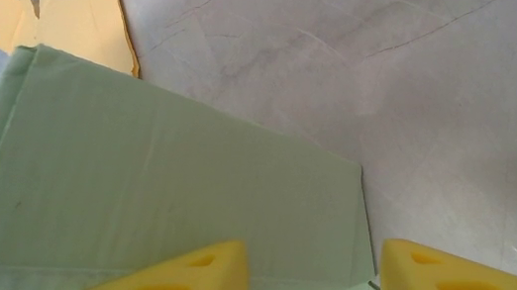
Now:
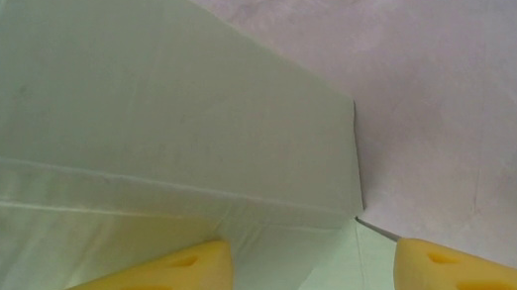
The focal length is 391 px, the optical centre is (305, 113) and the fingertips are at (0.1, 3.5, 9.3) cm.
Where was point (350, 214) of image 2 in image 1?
[360, 280]
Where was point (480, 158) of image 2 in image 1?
[505, 231]
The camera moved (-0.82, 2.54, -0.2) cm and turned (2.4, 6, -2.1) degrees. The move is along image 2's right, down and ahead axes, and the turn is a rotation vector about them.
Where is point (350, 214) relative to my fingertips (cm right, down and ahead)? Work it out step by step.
Same point in image 1: (360, 280)
Lens distortion: small
Corrected for the turn = (360, 280) rotated by (-2.4, -6, 2.1) degrees = (313, 299)
Parallax in y = 299 - 214 = 85 px
Pixels from centre = 299 - 113 = 186 px
Depth = (focal length * move down - pixels from centre * move ahead) / parallax = (391 * 2.54 - 186 * (-0.2)) / 85 = (993.14 - (-37.2)) / 85 = 1030.34 / 85 = 12.1 cm
Right of the camera = (x - centre x) * depth / focal length = (350 - 305) * 12.1 / 391 = 1.4 cm
Down from the camera = (y - centre y) * depth / focal length = (214 - 113) * 12.1 / 391 = 3.1 cm
Offset = (right, down, depth) - fingertips = (1.4, 3.1, 12.1) - (0.1, 3.5, 9.3) = (1.3, -0.4, 2.8) cm
Between the fingers? no
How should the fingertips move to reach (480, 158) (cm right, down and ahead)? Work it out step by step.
Same point in image 1: (505, 231)
Lens distortion: small
Corrected for the turn = (505, 231) rotated by (-2.4, -6, 2.1) degrees = (454, 250)
Parallax in y = 250 - 158 = 92 px
Pixels from centre = 250 - 113 = 137 px
Depth = (focal length * move down - pixels from centre * move ahead) / parallax = (391 * 2.54 - 137 * (-0.2)) / 92 = (993.14 - (-27.4)) / 92 = 1020.54 / 92 = 11.1 cm
Right of the camera = (x - centre x) * depth / focal length = (480 - 305) * 11.1 / 391 = 5.0 cm
Down from the camera = (y - centre y) * depth / focal length = (158 - 113) * 11.1 / 391 = 1.3 cm
Offset = (right, down, depth) - fingertips = (5.0, 1.3, 11.1) - (0.1, 3.5, 9.3) = (4.9, -2.2, 1.8) cm
Between the fingers? no
